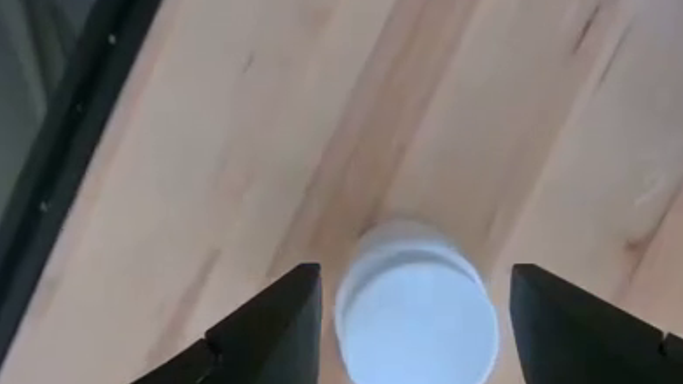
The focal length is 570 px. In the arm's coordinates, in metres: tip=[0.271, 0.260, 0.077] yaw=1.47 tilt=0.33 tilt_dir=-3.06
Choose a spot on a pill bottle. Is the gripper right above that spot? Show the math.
Pill bottle: pixel (416, 320)
Spot straight below the gripper: (425, 279)
Offset right in the picture ~ -0.002 m
Offset up in the picture ~ -0.009 m
Picture right, in the arm's axes = (cos(yaw), sin(yaw)) = (cos(1.47), sin(1.47)) = (0.101, 0.995)
Picture up, in the arm's axes = (-sin(yaw), cos(yaw)) = (-0.995, 0.101)
Move = offset right * picture right + offset up * picture up = -0.002 * (0.101, 0.995) + (-0.009) * (-0.995, 0.101) = (0.009, -0.003) m
Goal = tip + move = (0.271, 0.260) + (0.009, -0.003) = (0.280, 0.257) m
Distance to move = sqrt(0.009**2 + (-0.003)**2) = 0.009 m
Lined up (within 0.02 m)? 0.009 < 0.02, so yes
